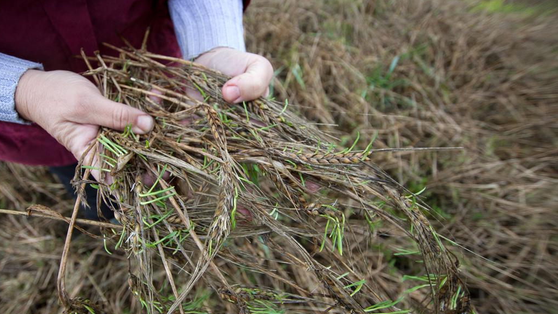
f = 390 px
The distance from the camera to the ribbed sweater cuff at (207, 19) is 46.6 centimeters.
